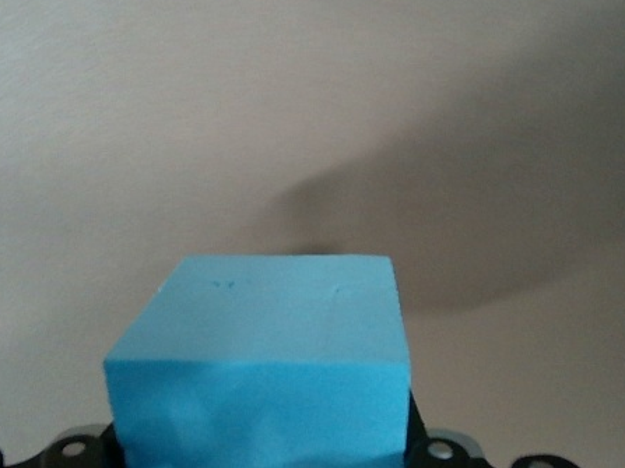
(1) depth of the light blue block at (260,391)
Tell me briefly.
Solution: The distance between the lens and the light blue block at (260,391) is 107 mm.
(2) From the camera, how far is the surface at (236,407)? Tell me briefly.
Solution: Seen from the camera, the surface at (236,407) lies at a depth of 108 mm.
(3) For this image, determine the depth of the surface at (270,418). Tell me briefly.
Solution: In this image, the depth of the surface at (270,418) is roughly 108 mm.
